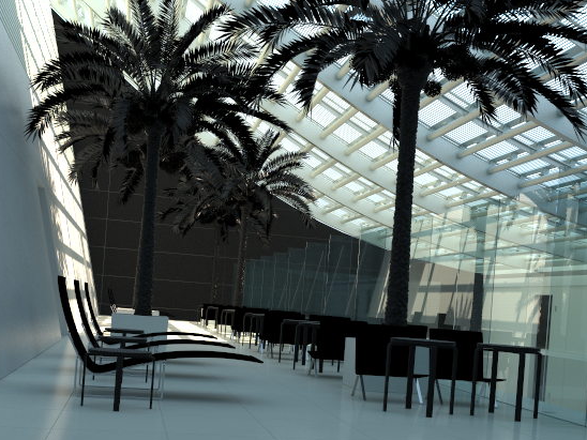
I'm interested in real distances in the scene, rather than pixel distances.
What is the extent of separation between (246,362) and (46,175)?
8.88 metres

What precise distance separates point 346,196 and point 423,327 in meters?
23.4

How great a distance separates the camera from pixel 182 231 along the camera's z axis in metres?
41.2

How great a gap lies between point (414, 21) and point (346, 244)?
964 cm

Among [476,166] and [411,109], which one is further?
[476,166]

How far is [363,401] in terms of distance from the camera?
1039 cm

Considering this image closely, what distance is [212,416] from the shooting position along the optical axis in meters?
8.15

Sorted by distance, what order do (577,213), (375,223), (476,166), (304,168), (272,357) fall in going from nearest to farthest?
(577,213) → (272,357) → (476,166) → (304,168) → (375,223)

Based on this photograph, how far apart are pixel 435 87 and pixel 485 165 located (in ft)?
40.4

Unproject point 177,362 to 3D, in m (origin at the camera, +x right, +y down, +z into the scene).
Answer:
(-1.83, 2.26, 14.80)

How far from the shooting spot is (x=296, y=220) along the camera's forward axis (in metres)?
43.3

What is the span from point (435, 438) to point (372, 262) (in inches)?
401

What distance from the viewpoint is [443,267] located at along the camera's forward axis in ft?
46.9

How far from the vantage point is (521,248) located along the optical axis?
11.4 m

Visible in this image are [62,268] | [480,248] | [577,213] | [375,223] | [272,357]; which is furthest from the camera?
[375,223]

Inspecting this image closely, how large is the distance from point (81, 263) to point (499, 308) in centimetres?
2325

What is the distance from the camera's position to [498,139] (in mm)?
22233

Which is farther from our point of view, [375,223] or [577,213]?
[375,223]

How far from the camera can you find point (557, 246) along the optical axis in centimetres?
938

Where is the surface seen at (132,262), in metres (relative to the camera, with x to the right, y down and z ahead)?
(-7.07, 1.94, 41.93)

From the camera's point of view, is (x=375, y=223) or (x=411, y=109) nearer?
(x=411, y=109)

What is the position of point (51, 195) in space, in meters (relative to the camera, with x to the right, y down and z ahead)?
(-5.79, -0.55, 23.24)

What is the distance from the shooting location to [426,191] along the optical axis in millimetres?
30426
